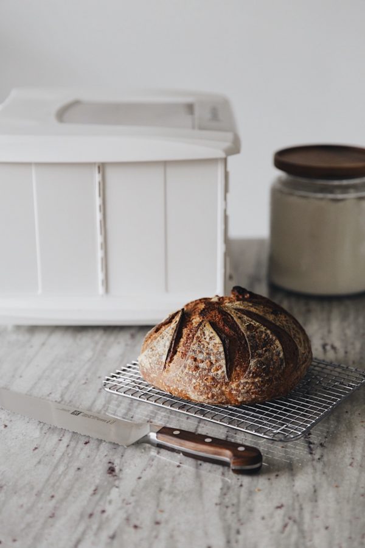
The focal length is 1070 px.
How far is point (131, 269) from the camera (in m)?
1.548
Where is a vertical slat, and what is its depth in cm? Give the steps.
Location: (191, 226)
Edge pixels: (191, 162), (191, 293)
Apparent size = 293 - 162 = 131 px
True size ≈ 18.8 cm
Depth = focal length · true size / apparent size = 1070 · 18.8 / 131 = 153.6 cm
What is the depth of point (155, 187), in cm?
151.3
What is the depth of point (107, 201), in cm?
152.1
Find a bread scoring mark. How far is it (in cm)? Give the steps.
Location: (229, 337)
Edge pixels: (215, 307), (231, 377)
Apparent size = √((231 - 215)² + (377 - 307)²) = 72 px
True size ≈ 8.7 cm
Depth = focal length · true size / apparent size = 1070 · 8.7 / 72 = 129.3 cm
